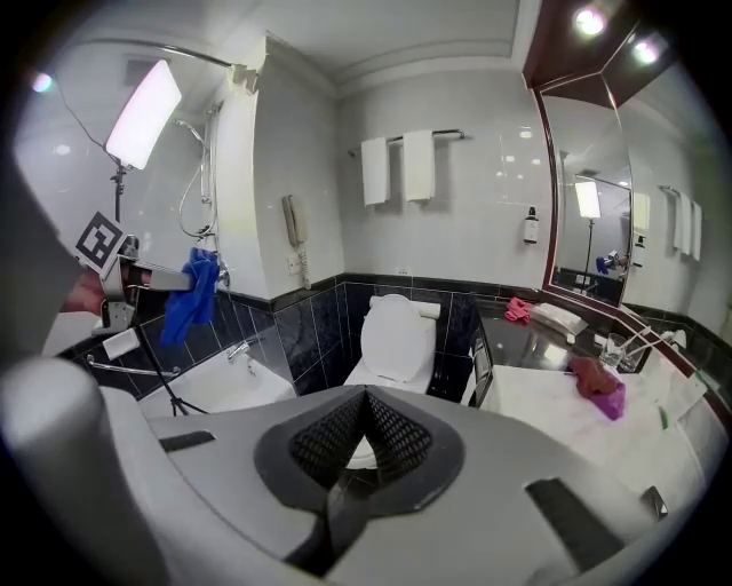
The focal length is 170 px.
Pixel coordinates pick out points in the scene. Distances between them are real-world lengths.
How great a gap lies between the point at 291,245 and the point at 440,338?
0.97 metres

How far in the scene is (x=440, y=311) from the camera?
0.94 meters

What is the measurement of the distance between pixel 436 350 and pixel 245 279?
1.15 metres

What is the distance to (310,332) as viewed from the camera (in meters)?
0.92

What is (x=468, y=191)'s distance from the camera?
685 millimetres

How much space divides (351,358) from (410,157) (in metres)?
1.43

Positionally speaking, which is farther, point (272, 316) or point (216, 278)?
point (272, 316)

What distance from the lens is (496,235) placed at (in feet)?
2.26

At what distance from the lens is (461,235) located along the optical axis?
76.9 centimetres

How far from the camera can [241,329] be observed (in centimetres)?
95.3

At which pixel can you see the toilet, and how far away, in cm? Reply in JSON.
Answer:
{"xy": [394, 338], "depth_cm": 86.0}

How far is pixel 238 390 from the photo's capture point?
2.708ft

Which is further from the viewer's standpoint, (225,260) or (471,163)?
(225,260)

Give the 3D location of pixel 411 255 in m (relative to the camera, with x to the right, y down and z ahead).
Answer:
(0.239, -0.233, 0.921)

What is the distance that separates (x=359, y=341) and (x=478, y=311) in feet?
2.83

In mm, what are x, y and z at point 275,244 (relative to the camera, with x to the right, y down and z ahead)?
(-393, -227, 662)

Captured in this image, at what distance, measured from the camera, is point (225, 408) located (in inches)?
27.49

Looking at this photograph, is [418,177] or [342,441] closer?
[342,441]
